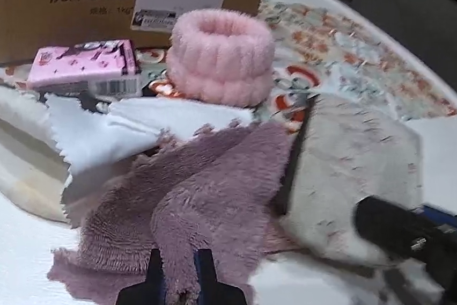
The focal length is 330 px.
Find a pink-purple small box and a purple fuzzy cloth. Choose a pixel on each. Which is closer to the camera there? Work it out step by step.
Pink-purple small box: at (104, 67), depth ≈ 19.0 cm
Purple fuzzy cloth: at (206, 191), depth ≈ 13.8 cm
Depths: 13.8 < 19.0
Closer: purple fuzzy cloth
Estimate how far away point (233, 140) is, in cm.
14.7
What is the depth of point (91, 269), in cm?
12.9
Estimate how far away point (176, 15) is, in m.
0.249
